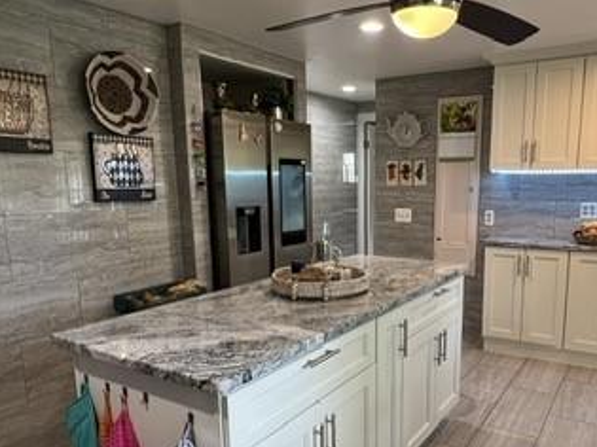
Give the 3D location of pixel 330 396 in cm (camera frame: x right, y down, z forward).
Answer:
(12, 61, 168)

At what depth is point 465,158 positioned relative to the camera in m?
4.35

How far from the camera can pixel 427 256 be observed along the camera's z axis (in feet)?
15.2

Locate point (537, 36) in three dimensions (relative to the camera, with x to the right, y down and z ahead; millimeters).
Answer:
(1643, -1257, 3361)

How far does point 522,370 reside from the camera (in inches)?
139

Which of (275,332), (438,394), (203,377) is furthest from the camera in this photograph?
(438,394)

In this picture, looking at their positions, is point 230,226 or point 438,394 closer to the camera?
point 438,394

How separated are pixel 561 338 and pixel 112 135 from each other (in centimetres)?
337

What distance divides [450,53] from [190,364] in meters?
3.36

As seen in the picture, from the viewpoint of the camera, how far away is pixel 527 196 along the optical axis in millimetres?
4056

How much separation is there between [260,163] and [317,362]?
2232mm

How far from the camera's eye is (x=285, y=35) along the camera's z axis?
11.4ft

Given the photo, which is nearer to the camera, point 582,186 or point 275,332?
point 275,332

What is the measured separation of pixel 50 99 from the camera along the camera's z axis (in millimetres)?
2781

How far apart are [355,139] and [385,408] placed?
175 inches

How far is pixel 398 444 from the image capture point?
213 cm

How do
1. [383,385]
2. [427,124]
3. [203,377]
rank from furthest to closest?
[427,124] > [383,385] > [203,377]

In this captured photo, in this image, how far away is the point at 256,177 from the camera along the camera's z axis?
3.62 meters

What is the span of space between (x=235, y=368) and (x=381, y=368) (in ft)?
2.78

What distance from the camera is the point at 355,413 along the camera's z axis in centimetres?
182

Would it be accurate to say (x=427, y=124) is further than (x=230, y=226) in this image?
Yes

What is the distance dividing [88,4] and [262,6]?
3.05 feet

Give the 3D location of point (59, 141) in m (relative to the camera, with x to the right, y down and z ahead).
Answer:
(-1.21, -0.41, 2.83)
